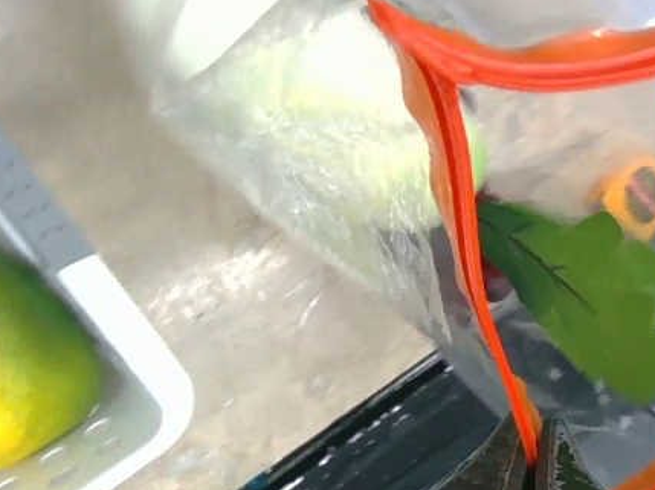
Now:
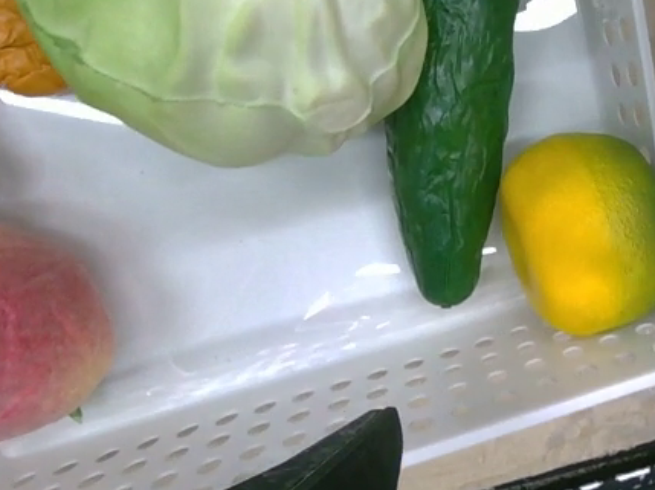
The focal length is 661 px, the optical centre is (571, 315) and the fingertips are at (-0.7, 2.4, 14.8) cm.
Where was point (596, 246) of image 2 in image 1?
out of view
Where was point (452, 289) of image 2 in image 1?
out of view
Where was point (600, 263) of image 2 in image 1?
out of view
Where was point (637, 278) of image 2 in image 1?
[23, 395]
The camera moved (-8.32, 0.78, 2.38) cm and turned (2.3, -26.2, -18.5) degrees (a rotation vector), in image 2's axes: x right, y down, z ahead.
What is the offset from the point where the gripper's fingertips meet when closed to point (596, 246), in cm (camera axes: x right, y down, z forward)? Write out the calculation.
Same point in image 1: out of view, so can't triangulate
Depth ≈ 21.2 cm
Right of the camera = (x - centre x) · depth / focal length = (596 - 571) · 21.2 / 661 = 0.8 cm
Down from the camera = (y - centre y) · depth / focal length = (246 - 315) · 21.2 / 661 = -2.2 cm
From the fingertips = (right, down, depth) - fingertips = (0.8, -2.2, 21.2) - (-0.7, 2.4, 14.8) = (1.5, -4.6, 6.4) cm
Between the fingers? no
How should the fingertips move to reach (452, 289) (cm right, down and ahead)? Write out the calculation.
Same point in image 1: out of view, so can't triangulate
Depth ≈ 25.2 cm
Right of the camera = (x - centre x) · depth / focal length = (452 - 571) · 25.2 / 661 = -4.5 cm
Down from the camera = (y - centre y) · depth / focal length = (289 - 315) · 25.2 / 661 = -1.0 cm
From the fingertips = (right, down, depth) - fingertips = (-4.5, -1.0, 25.2) - (-0.7, 2.4, 14.8) = (-3.8, -3.4, 10.4) cm
Between the fingers? no
